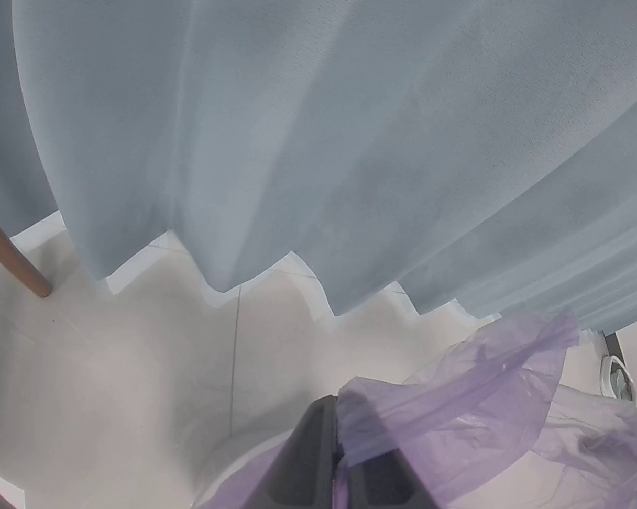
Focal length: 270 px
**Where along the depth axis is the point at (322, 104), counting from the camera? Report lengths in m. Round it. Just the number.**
0.19

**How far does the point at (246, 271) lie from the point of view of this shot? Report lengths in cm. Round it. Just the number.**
38

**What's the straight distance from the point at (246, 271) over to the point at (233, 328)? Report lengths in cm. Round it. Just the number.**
10

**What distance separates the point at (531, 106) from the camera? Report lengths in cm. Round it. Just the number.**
16

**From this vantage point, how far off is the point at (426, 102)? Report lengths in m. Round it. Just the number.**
0.21

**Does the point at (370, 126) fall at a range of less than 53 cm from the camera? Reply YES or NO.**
YES

